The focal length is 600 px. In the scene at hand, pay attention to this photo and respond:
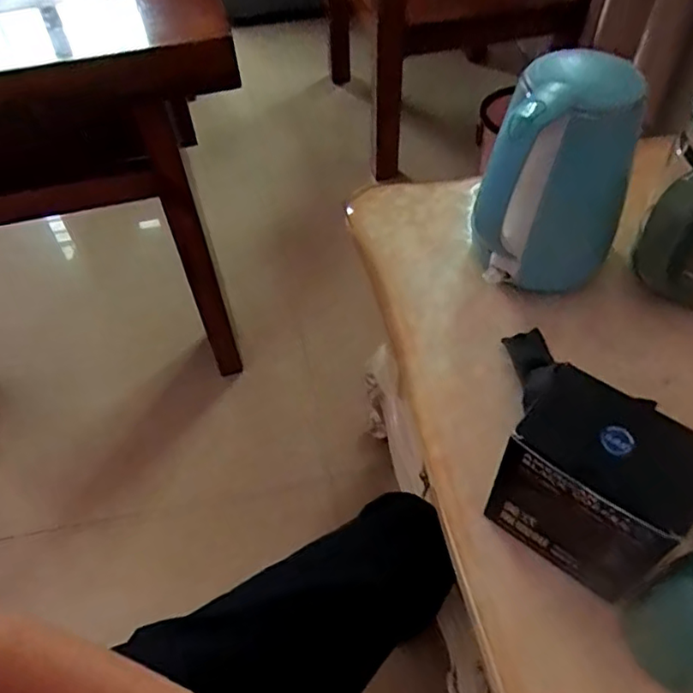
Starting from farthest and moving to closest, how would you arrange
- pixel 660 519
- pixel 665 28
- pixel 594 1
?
pixel 594 1
pixel 665 28
pixel 660 519

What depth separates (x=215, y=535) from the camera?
1.141 m

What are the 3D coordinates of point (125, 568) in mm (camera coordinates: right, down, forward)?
(-406, 407, 1084)

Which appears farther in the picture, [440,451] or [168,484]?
[168,484]

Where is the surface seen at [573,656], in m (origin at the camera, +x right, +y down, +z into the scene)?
(0.169, 0.231, 0.442)

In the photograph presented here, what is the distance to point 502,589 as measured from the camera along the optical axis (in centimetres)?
47.7

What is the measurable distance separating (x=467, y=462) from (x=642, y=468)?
181 mm

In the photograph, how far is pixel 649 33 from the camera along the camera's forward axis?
58.12 inches

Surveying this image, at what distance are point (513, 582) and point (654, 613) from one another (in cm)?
10.3

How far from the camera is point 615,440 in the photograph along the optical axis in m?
0.392

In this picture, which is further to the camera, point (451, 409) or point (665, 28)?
point (665, 28)

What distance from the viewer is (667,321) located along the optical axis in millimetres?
662

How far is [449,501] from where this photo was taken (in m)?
0.521

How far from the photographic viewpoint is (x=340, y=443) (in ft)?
4.015

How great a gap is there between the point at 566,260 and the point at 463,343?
0.134 m

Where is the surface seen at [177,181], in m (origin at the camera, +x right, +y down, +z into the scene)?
(-0.320, -0.313, 1.130)

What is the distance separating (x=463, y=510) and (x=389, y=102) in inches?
62.93

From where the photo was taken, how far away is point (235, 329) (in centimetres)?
144.0

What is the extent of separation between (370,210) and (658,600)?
1.879 ft

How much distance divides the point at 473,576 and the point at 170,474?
0.885m

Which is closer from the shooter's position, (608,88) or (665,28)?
(608,88)

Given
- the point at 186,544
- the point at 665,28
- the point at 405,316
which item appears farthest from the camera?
the point at 665,28

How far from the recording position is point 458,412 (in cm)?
57.1
